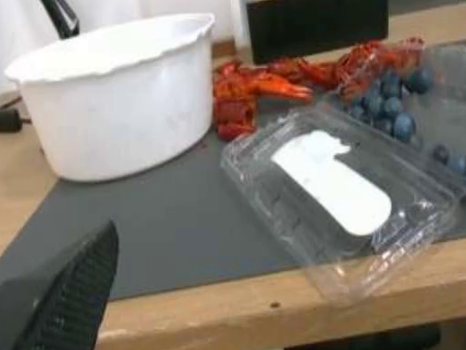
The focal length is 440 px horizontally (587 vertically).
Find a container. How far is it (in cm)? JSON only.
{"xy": [118, 101], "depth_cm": 41.1}
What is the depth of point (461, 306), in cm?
26.5
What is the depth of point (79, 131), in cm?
42.1
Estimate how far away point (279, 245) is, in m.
0.315
